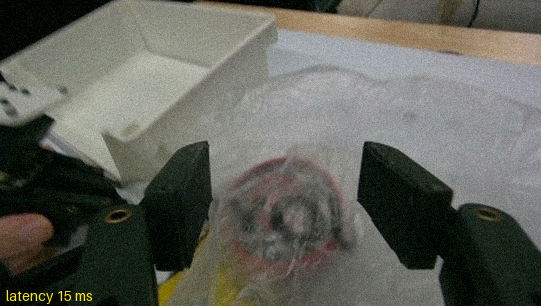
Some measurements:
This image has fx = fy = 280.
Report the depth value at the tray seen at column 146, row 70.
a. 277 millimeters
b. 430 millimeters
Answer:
b. 430 millimeters
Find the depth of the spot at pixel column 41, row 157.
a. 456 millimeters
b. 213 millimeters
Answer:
b. 213 millimeters
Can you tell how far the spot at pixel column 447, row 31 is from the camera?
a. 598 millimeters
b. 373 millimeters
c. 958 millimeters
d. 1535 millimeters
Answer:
b. 373 millimeters
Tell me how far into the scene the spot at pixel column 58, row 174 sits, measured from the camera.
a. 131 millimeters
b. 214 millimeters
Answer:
b. 214 millimeters
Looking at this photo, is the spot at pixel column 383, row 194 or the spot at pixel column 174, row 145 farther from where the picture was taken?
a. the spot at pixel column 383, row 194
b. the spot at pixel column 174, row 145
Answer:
b. the spot at pixel column 174, row 145
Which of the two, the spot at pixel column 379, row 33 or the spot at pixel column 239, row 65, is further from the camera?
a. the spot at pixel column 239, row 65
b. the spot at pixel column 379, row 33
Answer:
b. the spot at pixel column 379, row 33
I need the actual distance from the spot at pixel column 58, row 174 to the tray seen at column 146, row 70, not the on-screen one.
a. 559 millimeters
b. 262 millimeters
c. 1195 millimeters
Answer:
b. 262 millimeters
